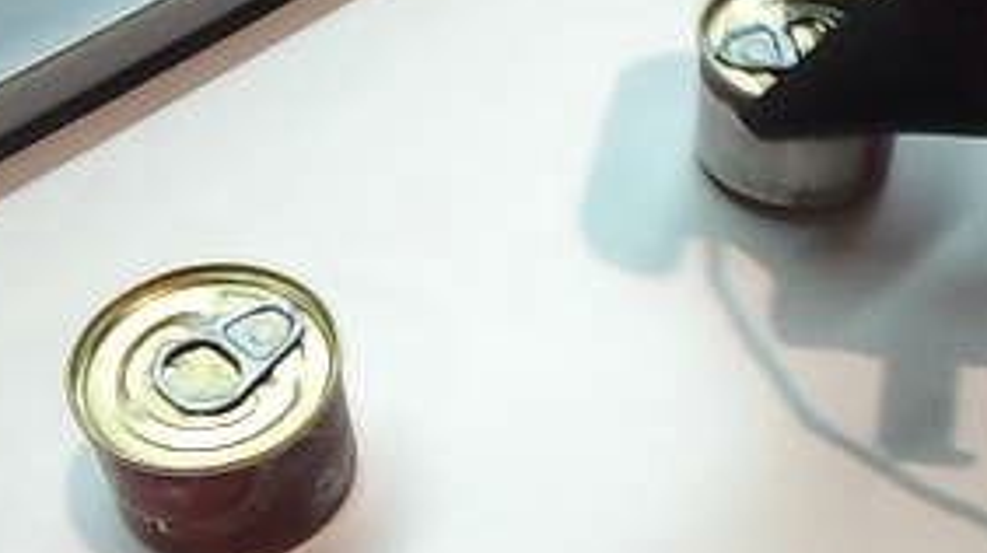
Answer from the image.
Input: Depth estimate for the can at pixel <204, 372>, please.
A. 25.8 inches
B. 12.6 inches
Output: B
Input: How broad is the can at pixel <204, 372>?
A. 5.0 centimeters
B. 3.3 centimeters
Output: A
